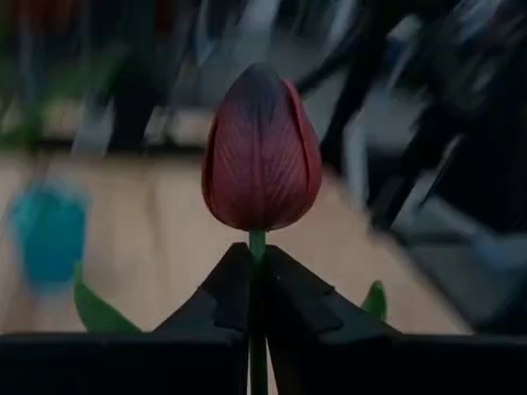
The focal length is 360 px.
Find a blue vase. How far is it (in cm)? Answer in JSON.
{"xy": [47, 212], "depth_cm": 30.8}
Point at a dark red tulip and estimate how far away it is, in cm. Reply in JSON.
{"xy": [262, 168], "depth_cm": 9.2}
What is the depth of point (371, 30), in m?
0.524
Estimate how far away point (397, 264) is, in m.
0.461
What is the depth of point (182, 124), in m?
0.634
